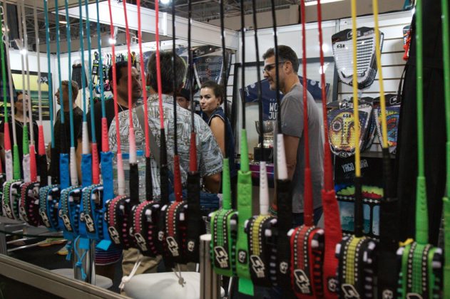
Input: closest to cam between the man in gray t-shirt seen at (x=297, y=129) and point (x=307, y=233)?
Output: Point (x=307, y=233)
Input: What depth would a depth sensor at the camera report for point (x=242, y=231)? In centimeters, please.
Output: 201 centimeters
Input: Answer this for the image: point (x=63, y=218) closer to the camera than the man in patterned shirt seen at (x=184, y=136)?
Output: Yes
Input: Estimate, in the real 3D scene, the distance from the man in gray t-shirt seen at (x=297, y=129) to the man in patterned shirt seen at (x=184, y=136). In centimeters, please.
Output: 60 centimeters
